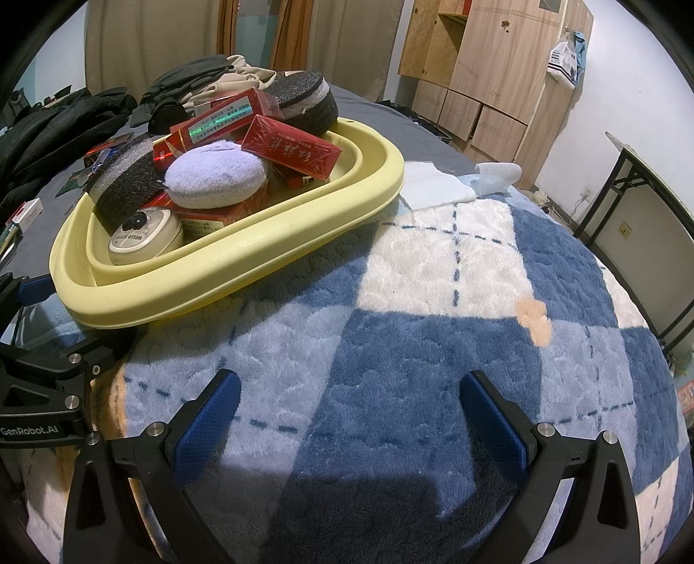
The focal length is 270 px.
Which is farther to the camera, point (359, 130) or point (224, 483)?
point (359, 130)

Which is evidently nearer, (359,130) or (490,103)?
(359,130)

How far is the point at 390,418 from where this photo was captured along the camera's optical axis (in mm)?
97

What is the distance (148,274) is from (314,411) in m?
0.094

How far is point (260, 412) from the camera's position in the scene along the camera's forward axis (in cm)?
9.6

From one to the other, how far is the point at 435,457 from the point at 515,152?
1.671m

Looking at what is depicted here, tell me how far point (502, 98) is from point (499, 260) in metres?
1.628

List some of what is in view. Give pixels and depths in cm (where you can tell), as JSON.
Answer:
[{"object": "wooden wardrobe", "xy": [498, 73]}, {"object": "basin", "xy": [269, 242], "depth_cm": 10.8}, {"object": "folding table", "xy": [657, 184]}]

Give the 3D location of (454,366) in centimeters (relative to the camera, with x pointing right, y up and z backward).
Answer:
(4.6, -3.2, -11.0)

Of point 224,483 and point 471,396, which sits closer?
point 224,483

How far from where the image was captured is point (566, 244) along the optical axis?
173 mm

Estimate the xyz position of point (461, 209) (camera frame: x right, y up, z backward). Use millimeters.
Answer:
(82, 64, -181)

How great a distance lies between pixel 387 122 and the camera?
1.008ft

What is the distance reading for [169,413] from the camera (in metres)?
0.088

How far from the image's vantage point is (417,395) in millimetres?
103

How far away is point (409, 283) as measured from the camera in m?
0.137

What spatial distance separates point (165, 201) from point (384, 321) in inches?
6.45

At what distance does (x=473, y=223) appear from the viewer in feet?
0.563
